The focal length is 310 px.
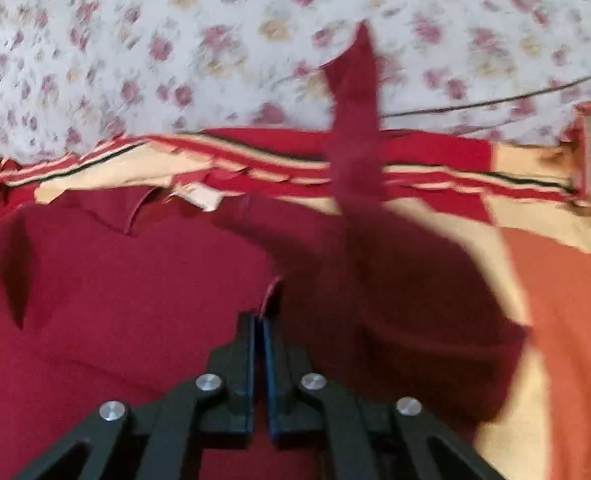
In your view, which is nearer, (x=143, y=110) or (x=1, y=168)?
(x=143, y=110)

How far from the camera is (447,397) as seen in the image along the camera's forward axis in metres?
0.113

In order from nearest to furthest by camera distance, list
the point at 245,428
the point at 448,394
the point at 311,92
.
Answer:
the point at 245,428 < the point at 448,394 < the point at 311,92

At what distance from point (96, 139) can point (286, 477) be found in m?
0.379

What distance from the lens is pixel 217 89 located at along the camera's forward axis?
0.261m

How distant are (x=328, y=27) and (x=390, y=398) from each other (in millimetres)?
275

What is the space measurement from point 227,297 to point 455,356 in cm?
10.7

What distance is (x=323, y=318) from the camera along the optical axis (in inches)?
5.22

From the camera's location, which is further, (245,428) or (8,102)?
(8,102)

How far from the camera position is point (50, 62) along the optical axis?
0.258 metres

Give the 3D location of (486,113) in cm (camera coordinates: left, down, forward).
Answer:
(-18.6, -11.8, 23.4)

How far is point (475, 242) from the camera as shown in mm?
199

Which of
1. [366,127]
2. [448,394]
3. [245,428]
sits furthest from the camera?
[366,127]

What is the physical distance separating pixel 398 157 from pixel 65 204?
0.325m

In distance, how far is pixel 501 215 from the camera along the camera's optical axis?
22.0 centimetres

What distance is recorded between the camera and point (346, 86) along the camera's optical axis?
0.227 m

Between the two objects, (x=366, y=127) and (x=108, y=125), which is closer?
(x=366, y=127)

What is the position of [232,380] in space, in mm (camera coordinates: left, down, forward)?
(17, 41, 81)

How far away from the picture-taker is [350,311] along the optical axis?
0.135 m

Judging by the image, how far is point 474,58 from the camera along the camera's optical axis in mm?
212

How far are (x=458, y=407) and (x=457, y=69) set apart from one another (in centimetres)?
26.3

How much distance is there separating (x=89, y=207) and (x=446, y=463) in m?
0.318

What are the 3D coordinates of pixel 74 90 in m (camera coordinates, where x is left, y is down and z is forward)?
(0.261, -0.187, 0.270)
